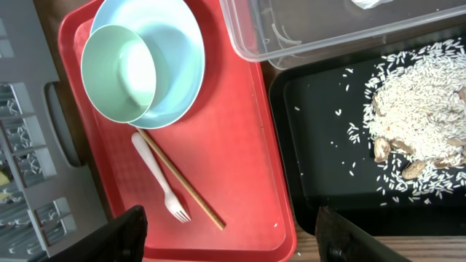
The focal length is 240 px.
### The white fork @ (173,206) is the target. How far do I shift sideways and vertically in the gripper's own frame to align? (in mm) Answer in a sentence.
Move 87 mm left and 180 mm down.

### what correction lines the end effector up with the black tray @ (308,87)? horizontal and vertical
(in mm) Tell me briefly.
86 mm right and 5 mm up.

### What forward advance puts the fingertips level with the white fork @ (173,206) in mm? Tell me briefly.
About 203 mm, forward only.

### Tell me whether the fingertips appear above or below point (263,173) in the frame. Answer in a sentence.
In the frame, the fingertips are below point (263,173).

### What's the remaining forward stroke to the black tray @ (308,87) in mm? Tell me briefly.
Still 191 mm.

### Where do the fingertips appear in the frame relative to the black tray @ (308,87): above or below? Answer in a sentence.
In the frame, the fingertips are below the black tray @ (308,87).

